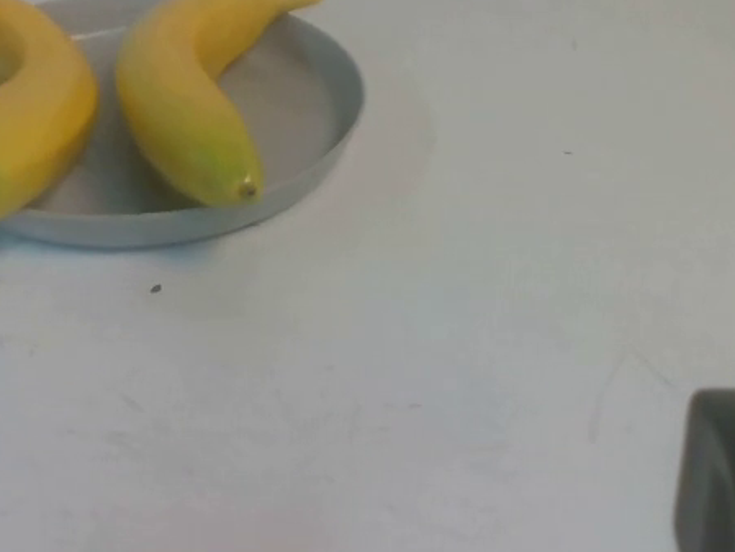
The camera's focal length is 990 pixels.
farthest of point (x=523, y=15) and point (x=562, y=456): Point (x=523, y=15)
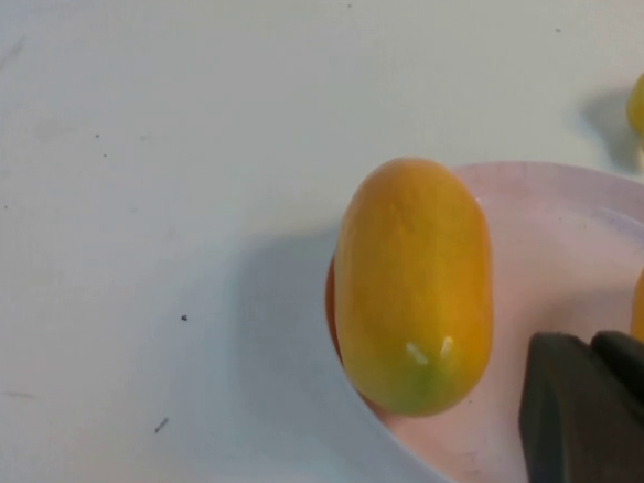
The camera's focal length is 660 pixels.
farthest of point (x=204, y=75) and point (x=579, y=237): Point (x=204, y=75)
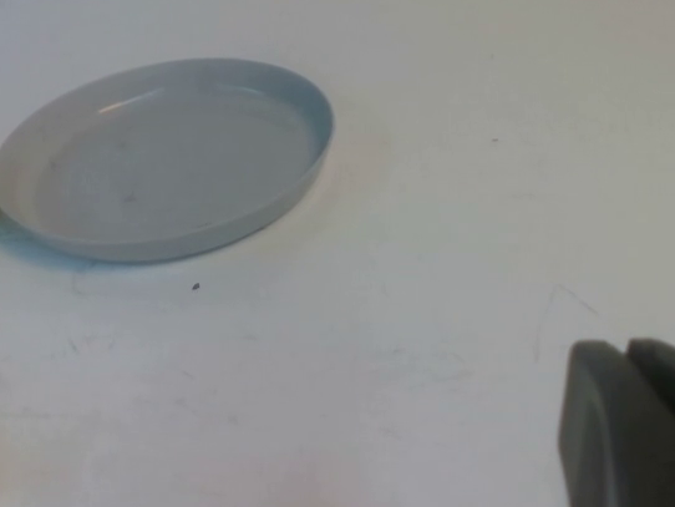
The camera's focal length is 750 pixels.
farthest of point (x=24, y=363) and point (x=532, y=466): Point (x=24, y=363)
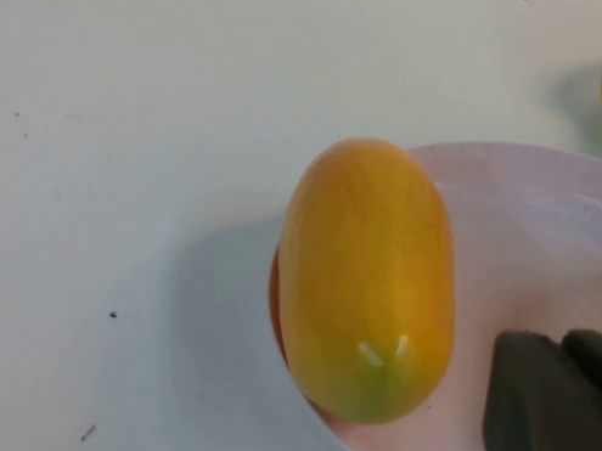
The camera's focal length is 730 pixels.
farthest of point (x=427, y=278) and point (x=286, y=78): Point (x=286, y=78)
